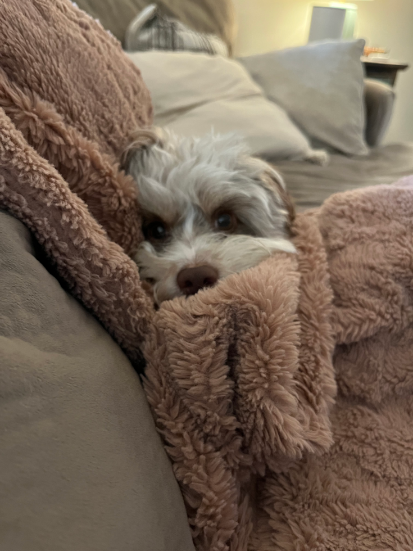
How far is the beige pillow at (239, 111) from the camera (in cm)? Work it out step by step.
Opposite edges: (129, 53), (325, 160)
Actual size ~ 28.9 cm
Apparent size = sqrt((325 - 129)**2 + (160 - 53)**2) = 223 px
Focal length ~ 450 px
Distance from the camera = focal length * actual size / apparent size = 450 * 28.9 / 223 = 58.3 cm
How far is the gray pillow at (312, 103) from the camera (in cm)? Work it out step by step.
Opposite edges: (239, 61), (360, 61)
Actual size ~ 18.4 cm
Apparent size = 360 - 239 = 121 px
Distance from the camera = focal length * actual size / apparent size = 450 * 18.4 / 121 = 68.4 cm
